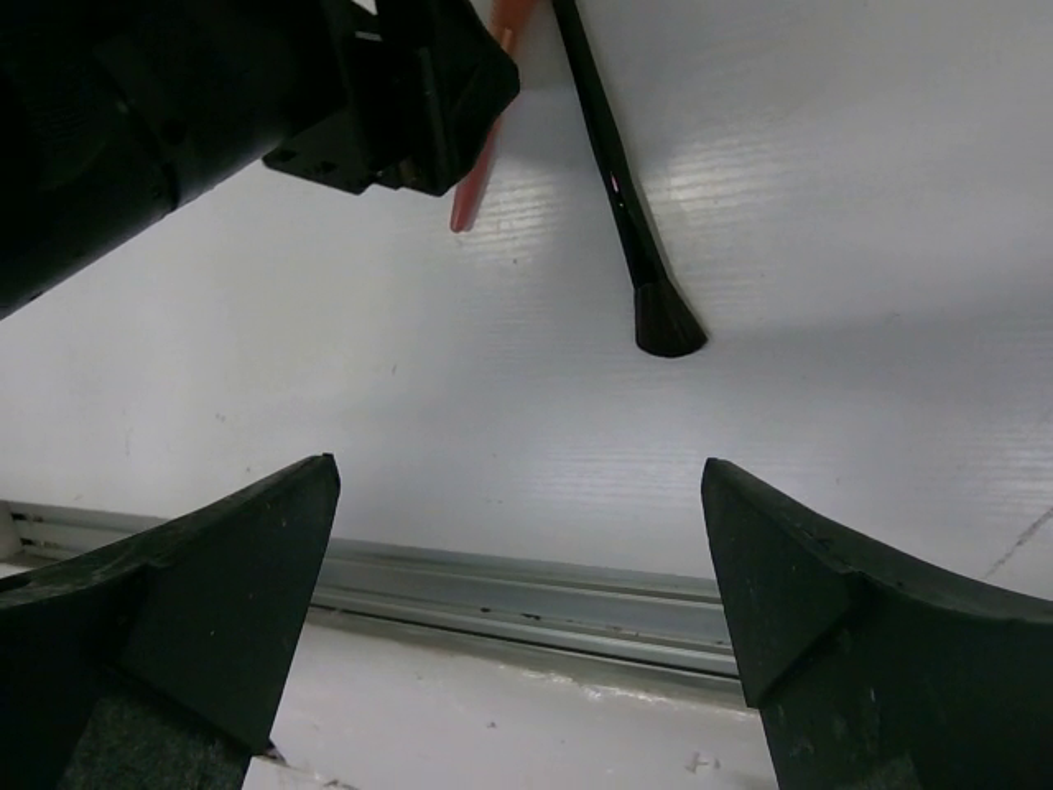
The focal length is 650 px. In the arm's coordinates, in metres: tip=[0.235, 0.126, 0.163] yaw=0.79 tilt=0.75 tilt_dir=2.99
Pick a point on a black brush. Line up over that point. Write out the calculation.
Black brush: at (667, 328)
Going straight down, the gripper lands at: (694, 351)
Offset right in the image ≈ -0.011 m
Offset up in the image ≈ 0.009 m
Image right, in the arm's axes = (cos(yaw), sin(yaw)) = (cos(0.79), sin(0.79)) = (0.704, 0.710)
Image up, in the arm's axes = (-sin(yaw), cos(yaw)) = (-0.710, 0.704)
Move = offset right × image right + offset up × image up = -0.011 × (0.704, 0.710) + 0.009 × (-0.710, 0.704) = (-0.014, -0.001) m
Target = tip + move = (0.235, 0.126) + (-0.014, -0.001) = (0.221, 0.125) m
Length of the move = √((-0.014)² + (-0.001)²) = 0.014 m
Lined up to begin with (within 0.02 m)? 0.014 < 0.02, so yes
